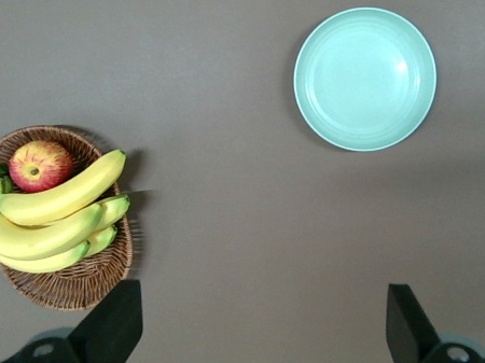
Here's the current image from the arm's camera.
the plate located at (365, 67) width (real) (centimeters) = 19.8
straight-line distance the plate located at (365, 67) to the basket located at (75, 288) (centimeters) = 54.9
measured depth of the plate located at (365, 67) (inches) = 23.5
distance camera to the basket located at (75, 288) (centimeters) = 63.6
